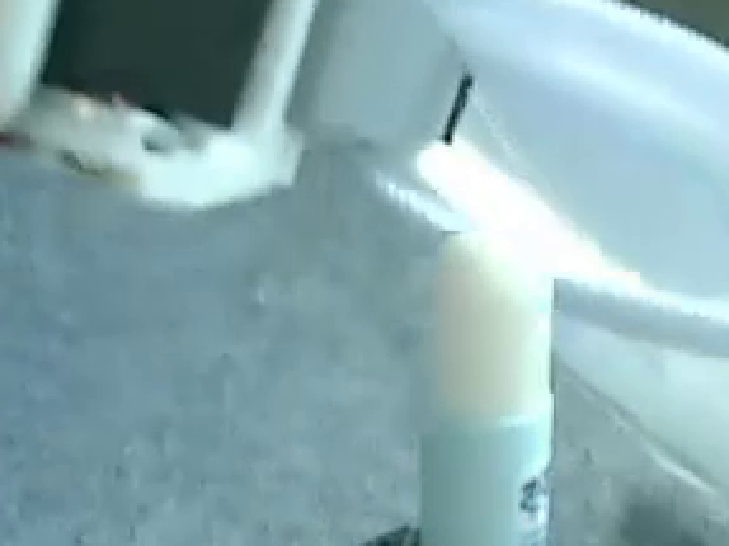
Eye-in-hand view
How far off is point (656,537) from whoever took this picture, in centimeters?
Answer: 35.0 cm.
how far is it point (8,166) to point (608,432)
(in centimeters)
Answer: 30.0 cm.
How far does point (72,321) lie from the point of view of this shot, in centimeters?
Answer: 45.7 cm.
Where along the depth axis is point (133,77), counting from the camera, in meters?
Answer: 0.128 m.
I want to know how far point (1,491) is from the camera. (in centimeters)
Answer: 39.5 cm.
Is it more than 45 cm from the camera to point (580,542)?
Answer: No.
